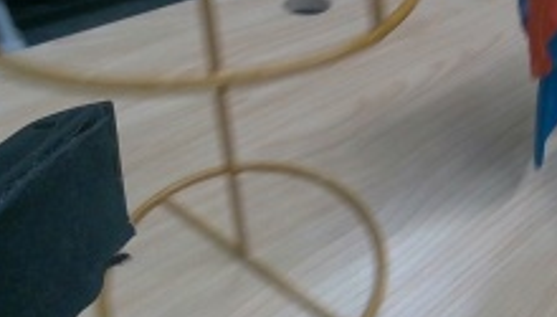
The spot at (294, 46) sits five hundred six millimetres from the camera.
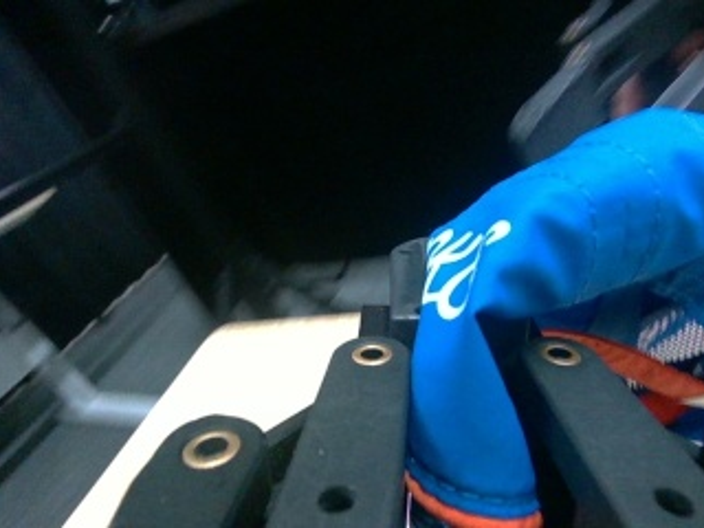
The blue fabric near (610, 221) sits sixty-seven millimetres from the camera.
